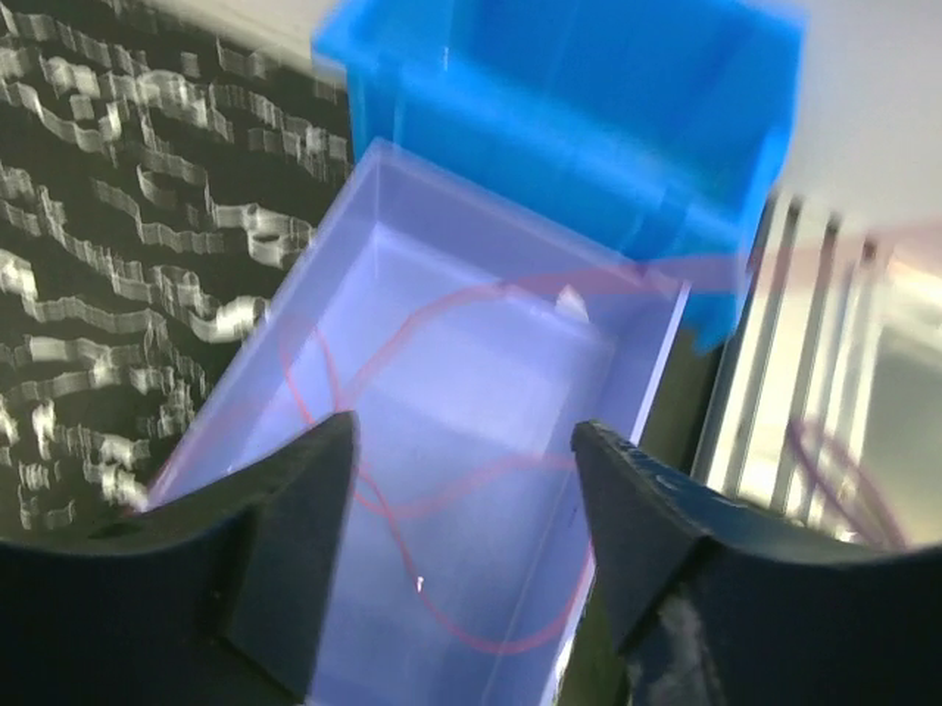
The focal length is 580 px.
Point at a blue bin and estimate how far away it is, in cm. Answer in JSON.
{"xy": [527, 331], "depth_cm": 33.2}
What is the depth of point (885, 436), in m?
0.351
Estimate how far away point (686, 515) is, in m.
0.085
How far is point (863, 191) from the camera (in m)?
0.376
